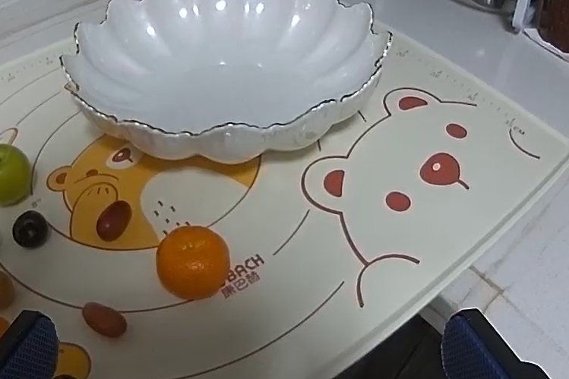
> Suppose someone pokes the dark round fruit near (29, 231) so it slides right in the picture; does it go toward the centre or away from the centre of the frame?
Toward the centre.
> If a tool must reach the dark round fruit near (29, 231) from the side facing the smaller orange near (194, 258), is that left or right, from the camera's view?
Right.
